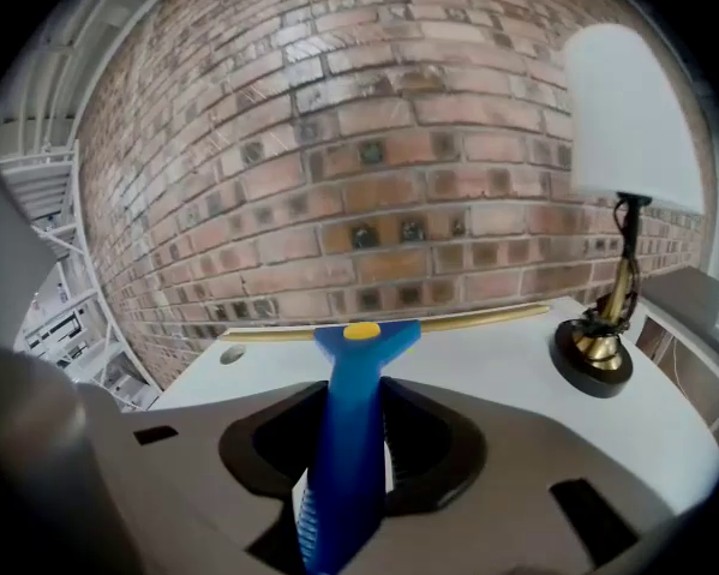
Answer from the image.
**Check which of point 292,155 and point 291,310 is farther from the camera.**
point 291,310

**How far is it from point 372,303 over to point 292,155?**
about 29.6 centimetres

**please estimate depth for point 472,179**
about 23.4 centimetres

**Let me know whether point 250,247 is farther from the camera than 10 centimetres.**
yes

